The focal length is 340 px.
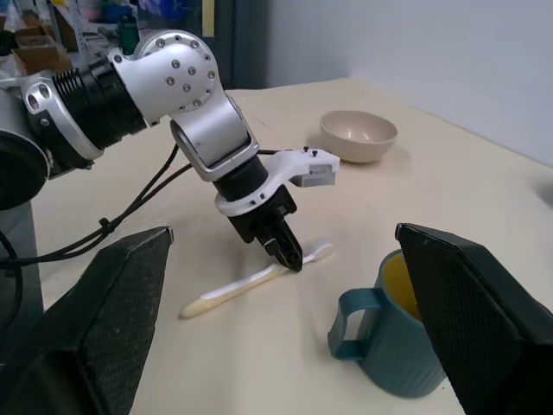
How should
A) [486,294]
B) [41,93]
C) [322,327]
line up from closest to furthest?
[486,294] < [41,93] < [322,327]

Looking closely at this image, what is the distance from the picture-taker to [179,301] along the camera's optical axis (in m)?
0.312

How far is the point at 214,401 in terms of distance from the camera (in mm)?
248

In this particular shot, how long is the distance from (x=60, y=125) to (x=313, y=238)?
0.878ft

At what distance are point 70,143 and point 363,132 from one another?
0.484 meters

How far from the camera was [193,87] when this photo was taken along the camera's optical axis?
0.782 feet

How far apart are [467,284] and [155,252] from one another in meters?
0.072

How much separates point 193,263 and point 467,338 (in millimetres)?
306

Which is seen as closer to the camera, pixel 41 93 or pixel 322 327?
pixel 41 93

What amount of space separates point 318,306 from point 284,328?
0.041 metres

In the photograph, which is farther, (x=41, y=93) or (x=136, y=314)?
(x=41, y=93)

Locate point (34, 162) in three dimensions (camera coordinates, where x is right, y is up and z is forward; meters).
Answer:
(-0.149, 0.028, 0.211)

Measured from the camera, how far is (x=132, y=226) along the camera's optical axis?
1.241 feet

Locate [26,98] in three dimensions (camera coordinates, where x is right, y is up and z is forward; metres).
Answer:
(-0.155, 0.069, 0.213)

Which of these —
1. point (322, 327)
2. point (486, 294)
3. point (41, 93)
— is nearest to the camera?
point (486, 294)

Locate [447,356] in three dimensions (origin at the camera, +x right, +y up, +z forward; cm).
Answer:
(3.9, -3.4, 7.6)

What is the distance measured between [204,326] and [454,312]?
10.11 inches

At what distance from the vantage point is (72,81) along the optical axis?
222 mm

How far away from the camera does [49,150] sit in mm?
225

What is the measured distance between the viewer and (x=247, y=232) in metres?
0.310

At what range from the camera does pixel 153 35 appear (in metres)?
0.231

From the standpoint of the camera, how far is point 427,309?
0.085 metres

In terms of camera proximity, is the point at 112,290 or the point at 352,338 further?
the point at 352,338
